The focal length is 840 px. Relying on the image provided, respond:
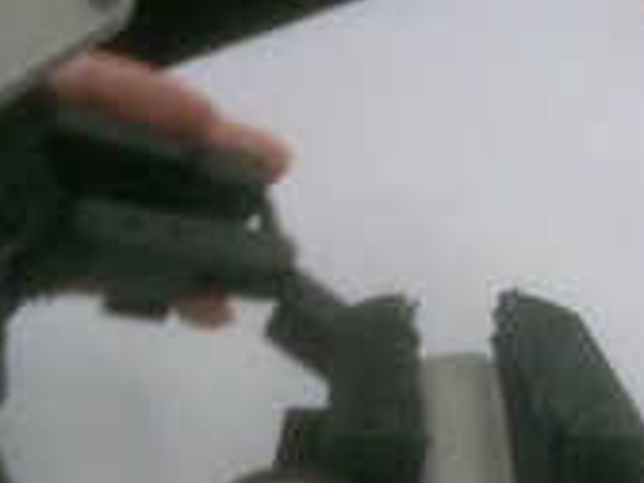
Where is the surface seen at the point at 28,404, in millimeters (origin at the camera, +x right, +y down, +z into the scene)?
(-123, 69, 356)

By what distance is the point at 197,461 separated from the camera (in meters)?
0.32

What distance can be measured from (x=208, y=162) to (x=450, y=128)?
0.26 m

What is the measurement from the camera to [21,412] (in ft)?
1.16

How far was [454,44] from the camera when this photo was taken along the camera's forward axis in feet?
1.66

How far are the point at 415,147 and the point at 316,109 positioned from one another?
0.07 m

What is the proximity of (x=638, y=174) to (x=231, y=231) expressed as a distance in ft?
0.87

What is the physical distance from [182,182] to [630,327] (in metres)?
0.21

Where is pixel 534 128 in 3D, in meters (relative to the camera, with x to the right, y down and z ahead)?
(0.112, -0.059, 0.435)

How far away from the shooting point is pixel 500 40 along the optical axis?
1.644 feet

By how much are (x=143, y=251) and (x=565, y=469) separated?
0.13m

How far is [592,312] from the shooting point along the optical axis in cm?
33.8

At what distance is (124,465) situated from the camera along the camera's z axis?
1.061 ft

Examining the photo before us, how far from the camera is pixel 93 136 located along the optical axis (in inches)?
7.61

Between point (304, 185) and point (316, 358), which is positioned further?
point (304, 185)

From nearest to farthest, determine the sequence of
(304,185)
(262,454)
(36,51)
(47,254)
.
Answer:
(36,51)
(47,254)
(262,454)
(304,185)

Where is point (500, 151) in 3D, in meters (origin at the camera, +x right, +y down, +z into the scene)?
(0.092, -0.046, 0.426)

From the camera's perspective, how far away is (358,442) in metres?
0.07

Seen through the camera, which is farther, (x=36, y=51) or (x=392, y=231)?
(x=392, y=231)

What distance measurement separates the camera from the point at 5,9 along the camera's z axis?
14.9 centimetres

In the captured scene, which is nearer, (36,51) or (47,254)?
(36,51)

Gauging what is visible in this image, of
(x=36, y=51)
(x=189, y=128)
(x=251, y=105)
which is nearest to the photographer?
(x=36, y=51)

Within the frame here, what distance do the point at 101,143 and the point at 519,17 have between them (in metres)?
0.38
